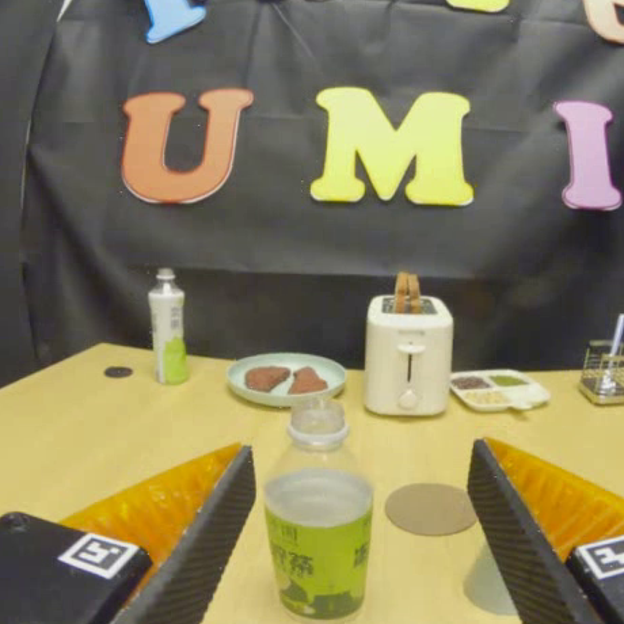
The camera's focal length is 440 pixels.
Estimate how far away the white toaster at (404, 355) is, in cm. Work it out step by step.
Physical span ≈ 11.8 cm
Edges: (367, 353), (451, 358)
Apparent span = √((451 − 367)² + (358 − 353)²) = 84 px
Depth = focal length × physical span ÷ apparent span = 440 × 11.8 ÷ 84 = 61.8 cm
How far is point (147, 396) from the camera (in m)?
0.590
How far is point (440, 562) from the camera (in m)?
0.270
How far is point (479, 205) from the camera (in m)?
0.875
